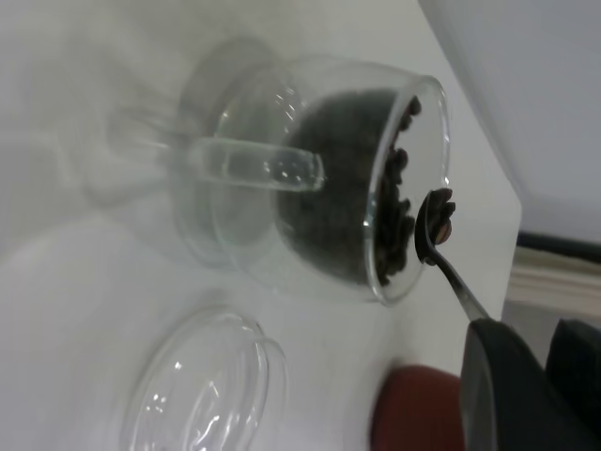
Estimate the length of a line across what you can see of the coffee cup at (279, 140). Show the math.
Real size ≈ 10.8 cm
Edge pixels: (256, 279), (293, 59)
Size in the image = sqrt((293 - 256)^2 + (279 - 59)^2) = 223 px
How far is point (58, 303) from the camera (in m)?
0.183
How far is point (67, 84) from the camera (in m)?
0.172
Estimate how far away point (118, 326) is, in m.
0.208
